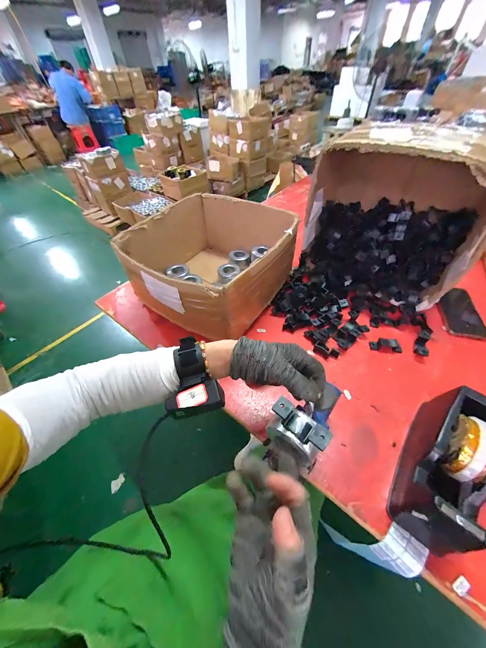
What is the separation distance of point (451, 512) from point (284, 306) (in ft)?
1.41

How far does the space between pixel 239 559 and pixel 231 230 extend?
0.70 metres

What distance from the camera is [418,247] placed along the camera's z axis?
54.1cm

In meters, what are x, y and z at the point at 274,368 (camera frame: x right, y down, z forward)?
(0.037, 0.053, 0.275)

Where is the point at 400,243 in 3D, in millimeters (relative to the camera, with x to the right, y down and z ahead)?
(382, -195, 558)

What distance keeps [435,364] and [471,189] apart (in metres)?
0.40

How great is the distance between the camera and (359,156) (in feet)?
1.67

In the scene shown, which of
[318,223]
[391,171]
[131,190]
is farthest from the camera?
[131,190]

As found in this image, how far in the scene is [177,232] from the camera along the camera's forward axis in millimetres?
594

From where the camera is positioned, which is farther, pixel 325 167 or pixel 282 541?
pixel 325 167

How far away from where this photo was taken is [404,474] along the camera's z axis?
1.064 ft

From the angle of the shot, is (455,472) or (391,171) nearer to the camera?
(455,472)

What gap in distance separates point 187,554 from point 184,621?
7.2 centimetres

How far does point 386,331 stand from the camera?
52.1 cm

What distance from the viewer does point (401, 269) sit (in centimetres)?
55.6

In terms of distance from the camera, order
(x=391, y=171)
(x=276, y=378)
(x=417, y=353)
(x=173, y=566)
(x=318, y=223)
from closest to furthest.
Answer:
1. (x=276, y=378)
2. (x=173, y=566)
3. (x=417, y=353)
4. (x=391, y=171)
5. (x=318, y=223)

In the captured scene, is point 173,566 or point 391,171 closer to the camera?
point 173,566

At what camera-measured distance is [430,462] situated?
11.89 inches

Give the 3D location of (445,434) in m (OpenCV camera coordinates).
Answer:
(0.274, 0.150, 0.311)

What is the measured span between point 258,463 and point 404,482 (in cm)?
23.4

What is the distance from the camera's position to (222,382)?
1.451 feet

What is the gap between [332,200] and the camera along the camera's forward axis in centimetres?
61.1

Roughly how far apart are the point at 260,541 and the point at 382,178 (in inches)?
28.28
